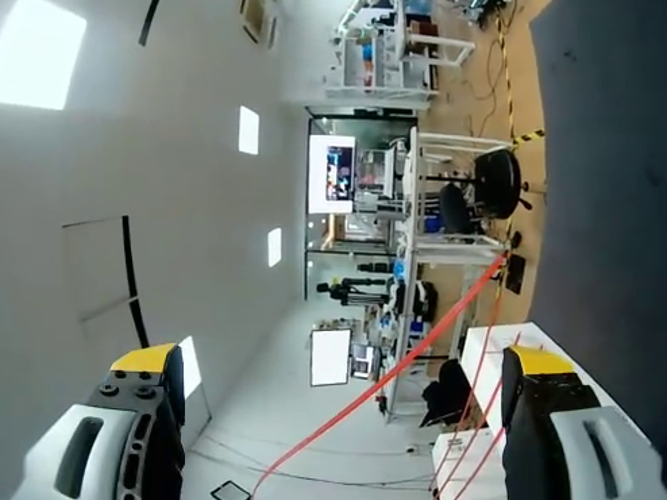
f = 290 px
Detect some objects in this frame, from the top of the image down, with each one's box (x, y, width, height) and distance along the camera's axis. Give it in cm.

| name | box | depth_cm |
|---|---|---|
| white light panel | [238, 107, 21, 48] | 338.3 |
| white workbench | [383, 127, 125, 295] | 186.1 |
| large display screen | [308, 135, 47, 79] | 216.0 |
| black office chair | [427, 149, 106, 86] | 119.7 |
| white light panel | [267, 228, 15, 40] | 473.1 |
| white light panel | [311, 330, 40, 56] | 240.6 |
| white light panel | [178, 336, 23, 63] | 229.3 |
| black office chair | [420, 359, 51, 68] | 149.8 |

